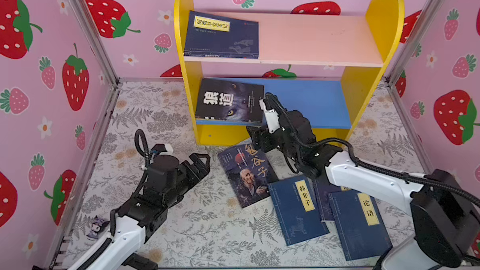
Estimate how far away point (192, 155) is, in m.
0.76
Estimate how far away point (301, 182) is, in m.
0.92
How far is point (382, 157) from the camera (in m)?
1.01
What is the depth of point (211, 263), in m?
0.80
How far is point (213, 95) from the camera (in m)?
0.95
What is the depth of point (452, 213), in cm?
47.9
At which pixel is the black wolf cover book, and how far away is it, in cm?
(217, 100), 94.1 cm
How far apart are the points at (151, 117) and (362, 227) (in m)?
0.80
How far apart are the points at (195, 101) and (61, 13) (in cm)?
50.9
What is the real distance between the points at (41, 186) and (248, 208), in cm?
58.9
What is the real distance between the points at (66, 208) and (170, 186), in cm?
51.1
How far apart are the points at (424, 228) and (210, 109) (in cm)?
62.6
